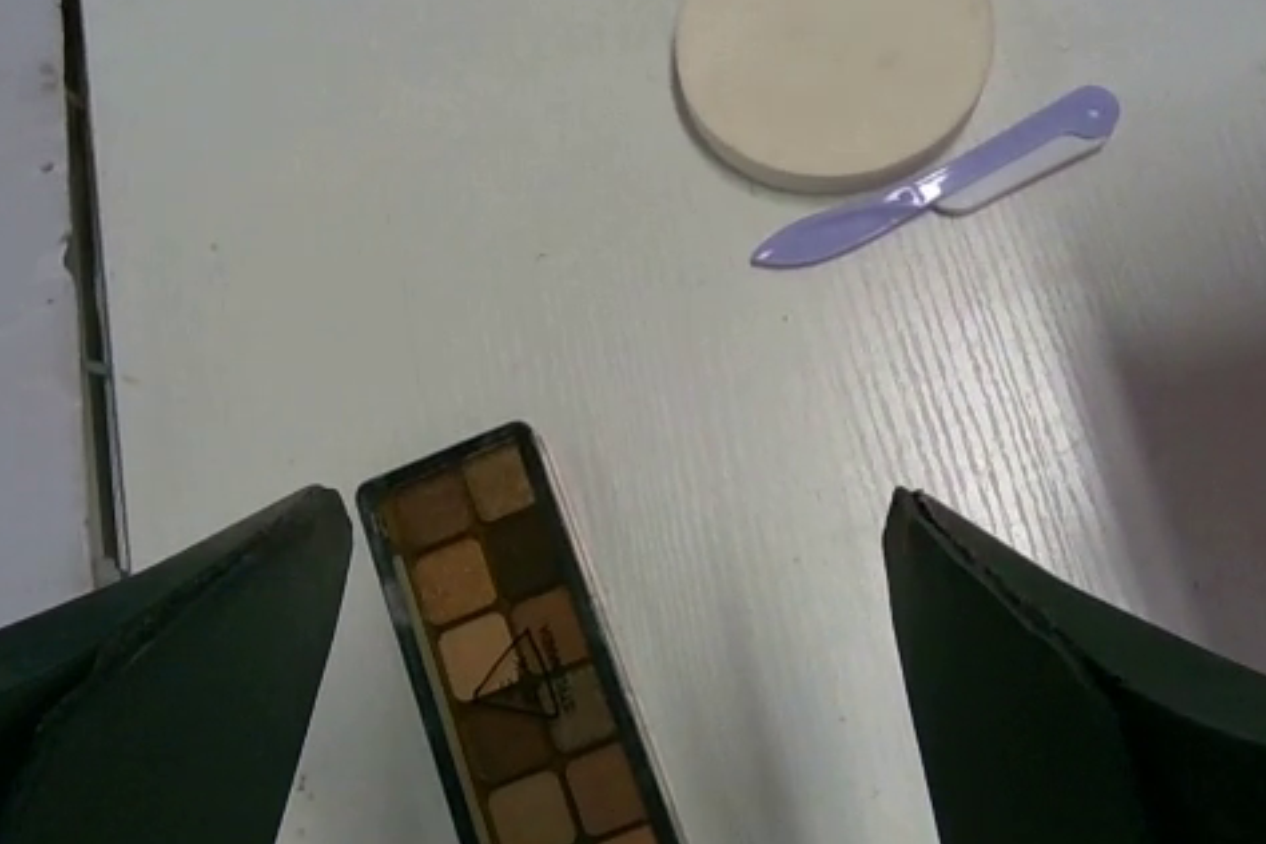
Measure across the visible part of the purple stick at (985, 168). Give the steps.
Physical span ≈ 10.2 cm
Edge pixels: (775, 269), (1117, 106)
Span in the image = √((1117 − 775)² + (269 − 106)²) = 379 px
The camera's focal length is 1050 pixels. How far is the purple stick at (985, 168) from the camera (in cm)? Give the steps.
Distance = focal length × physical span / span in the image = 1050 × 10.2 / 379 = 28.3 cm
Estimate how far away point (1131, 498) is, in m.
0.262
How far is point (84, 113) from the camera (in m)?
0.340
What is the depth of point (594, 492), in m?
0.283
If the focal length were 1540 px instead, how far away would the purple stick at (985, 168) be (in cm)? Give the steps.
Distance = focal length × physical span / span in the image = 1540 × 10.2 / 379 = 41.4 cm
